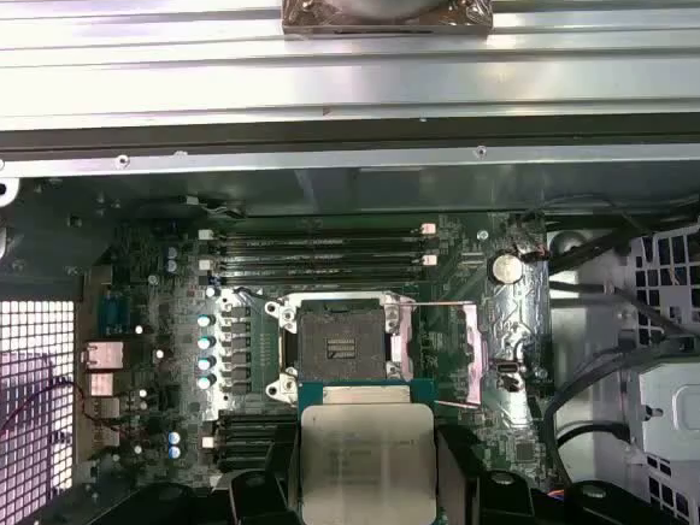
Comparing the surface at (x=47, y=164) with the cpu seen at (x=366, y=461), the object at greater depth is the surface at (x=47, y=164).
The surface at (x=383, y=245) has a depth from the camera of 328 mm.
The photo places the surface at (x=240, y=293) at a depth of 327 mm.
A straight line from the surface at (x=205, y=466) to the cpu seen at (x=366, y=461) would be 206 mm long.
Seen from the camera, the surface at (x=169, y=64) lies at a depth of 361 mm.
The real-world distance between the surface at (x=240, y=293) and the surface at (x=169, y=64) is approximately 187 mm.
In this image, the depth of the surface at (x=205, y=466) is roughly 317 mm.
